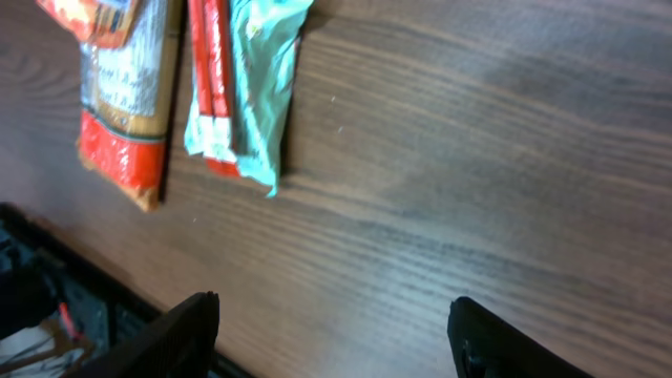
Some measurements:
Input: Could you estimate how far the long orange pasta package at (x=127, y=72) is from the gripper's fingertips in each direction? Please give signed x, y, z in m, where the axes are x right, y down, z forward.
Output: (-0.135, -0.111, 0.128)
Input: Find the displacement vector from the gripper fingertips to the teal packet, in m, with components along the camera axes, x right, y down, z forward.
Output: (-0.032, -0.116, 0.070)
